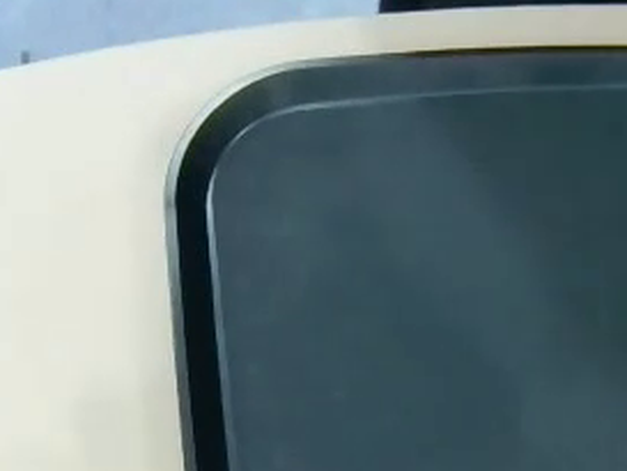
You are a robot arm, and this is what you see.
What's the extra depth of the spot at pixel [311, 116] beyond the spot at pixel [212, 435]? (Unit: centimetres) roughly 5.6 cm
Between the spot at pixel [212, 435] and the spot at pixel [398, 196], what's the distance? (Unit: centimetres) roughly 11.8 cm
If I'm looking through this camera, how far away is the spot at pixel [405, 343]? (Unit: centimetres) roughly 30.5 cm
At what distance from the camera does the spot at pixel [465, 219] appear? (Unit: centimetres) roughly 32.4 cm
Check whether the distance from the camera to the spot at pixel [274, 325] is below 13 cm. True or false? false
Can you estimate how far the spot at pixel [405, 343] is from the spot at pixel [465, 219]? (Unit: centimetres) roughly 5.7 cm
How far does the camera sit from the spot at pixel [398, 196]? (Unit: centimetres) roughly 32.8 cm
